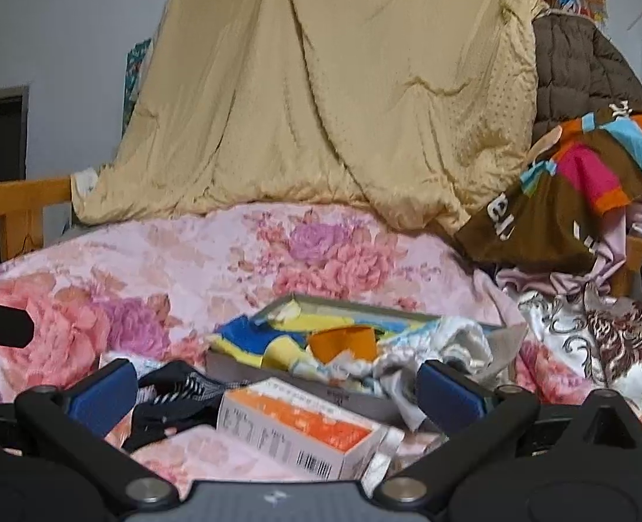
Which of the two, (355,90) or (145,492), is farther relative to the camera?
(355,90)

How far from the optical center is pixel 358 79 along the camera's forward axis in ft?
3.93

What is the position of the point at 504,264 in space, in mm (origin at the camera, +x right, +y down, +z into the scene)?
(360, 7, 805)

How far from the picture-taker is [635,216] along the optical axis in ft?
2.08

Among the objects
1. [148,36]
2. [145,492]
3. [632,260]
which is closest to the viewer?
[145,492]

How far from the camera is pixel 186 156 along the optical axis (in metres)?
1.14

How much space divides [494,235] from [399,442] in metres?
0.69

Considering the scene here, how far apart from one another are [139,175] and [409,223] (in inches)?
28.29

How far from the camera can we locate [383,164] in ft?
3.48

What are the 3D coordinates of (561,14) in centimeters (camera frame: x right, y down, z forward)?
(69.6, -68.0, 94.6)

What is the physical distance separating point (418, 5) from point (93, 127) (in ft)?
4.07

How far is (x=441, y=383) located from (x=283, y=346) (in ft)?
1.18

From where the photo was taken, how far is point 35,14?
1326mm

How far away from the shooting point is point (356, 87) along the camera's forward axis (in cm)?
119.3

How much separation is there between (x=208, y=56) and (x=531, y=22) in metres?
0.98

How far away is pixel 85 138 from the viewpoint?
1.43 m

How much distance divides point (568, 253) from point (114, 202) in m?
0.93

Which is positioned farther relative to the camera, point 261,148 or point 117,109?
point 117,109

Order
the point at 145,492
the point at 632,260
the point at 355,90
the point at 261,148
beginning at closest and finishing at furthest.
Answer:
the point at 145,492, the point at 632,260, the point at 261,148, the point at 355,90

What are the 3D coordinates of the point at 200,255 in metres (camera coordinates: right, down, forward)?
(-0.233, -0.010, 0.830)

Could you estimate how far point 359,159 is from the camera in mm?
1068

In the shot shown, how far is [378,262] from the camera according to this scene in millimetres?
893

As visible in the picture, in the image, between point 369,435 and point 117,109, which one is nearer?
point 369,435
